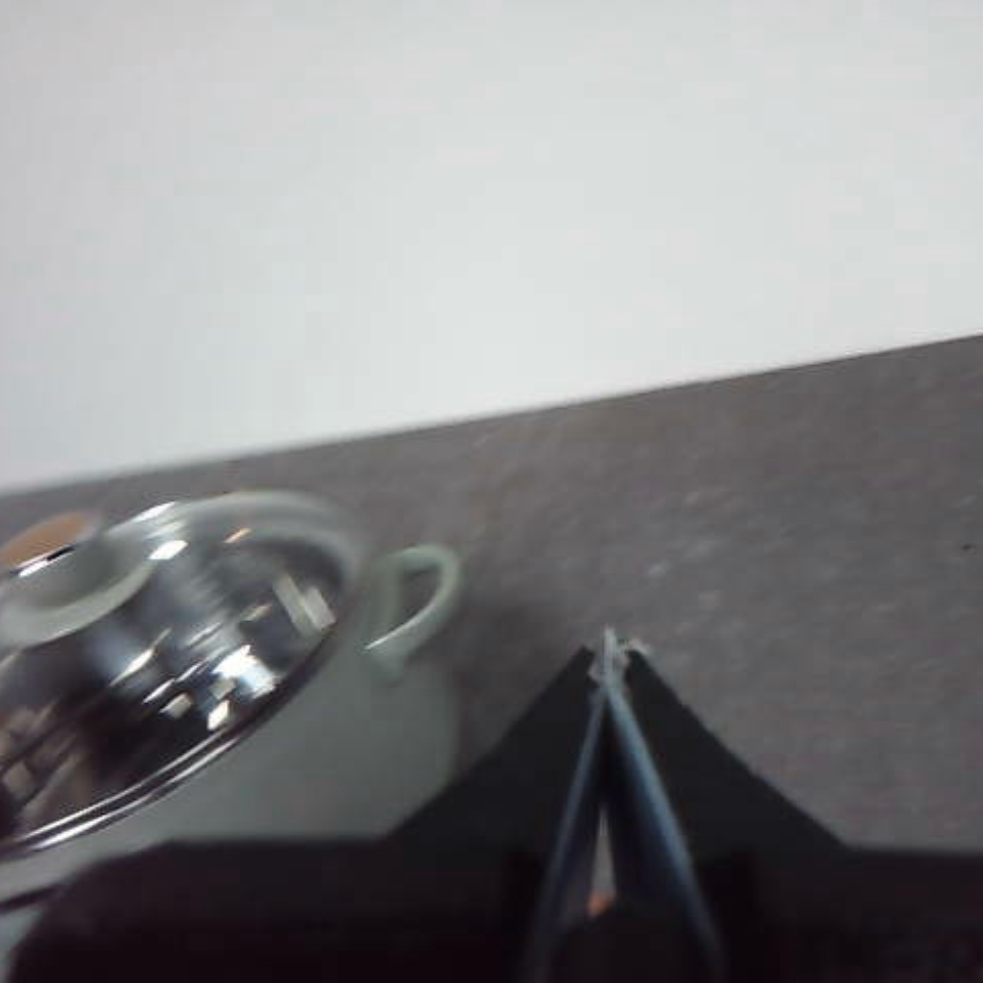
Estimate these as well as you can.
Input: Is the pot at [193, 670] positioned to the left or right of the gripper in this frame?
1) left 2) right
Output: 1
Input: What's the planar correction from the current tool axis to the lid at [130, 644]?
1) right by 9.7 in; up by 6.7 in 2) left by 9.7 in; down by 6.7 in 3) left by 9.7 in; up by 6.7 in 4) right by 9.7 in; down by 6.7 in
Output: 2
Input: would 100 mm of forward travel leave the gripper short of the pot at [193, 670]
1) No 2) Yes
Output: 2
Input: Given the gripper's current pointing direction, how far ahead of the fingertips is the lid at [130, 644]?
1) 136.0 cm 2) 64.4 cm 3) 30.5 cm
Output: 3
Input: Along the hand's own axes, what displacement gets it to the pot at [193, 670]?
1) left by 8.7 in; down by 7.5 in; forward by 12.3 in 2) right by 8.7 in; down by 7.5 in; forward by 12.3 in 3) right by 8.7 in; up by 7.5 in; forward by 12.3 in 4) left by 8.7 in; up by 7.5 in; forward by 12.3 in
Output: 1
